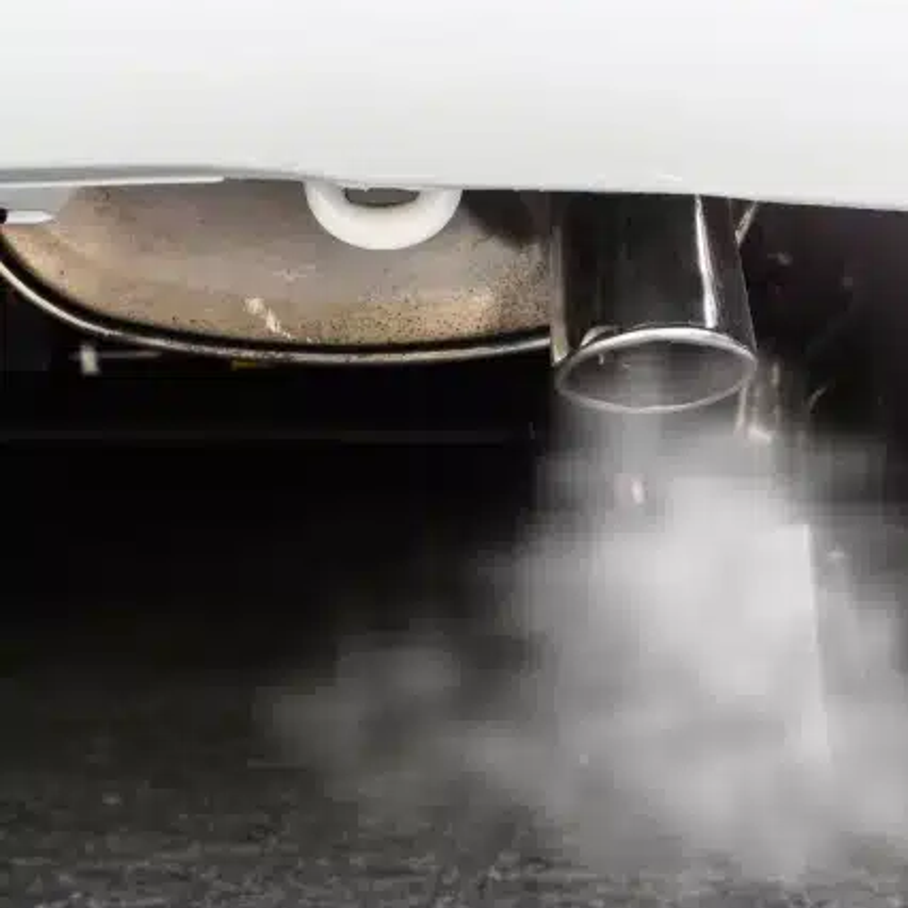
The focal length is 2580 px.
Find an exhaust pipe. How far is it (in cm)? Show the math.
Position in the image: (649, 303)
Endpoints: (623, 197), (676, 412)
Apparent size = √((676 − 623)² + (412 − 197)²) = 221 px
Actual size ≈ 10.5 cm
Distance from the camera = focal length × actual size / apparent size = 2580 × 10.5 / 221 = 122.6 cm
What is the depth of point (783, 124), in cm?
106.3
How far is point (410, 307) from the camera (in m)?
1.411
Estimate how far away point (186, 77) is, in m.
1.047
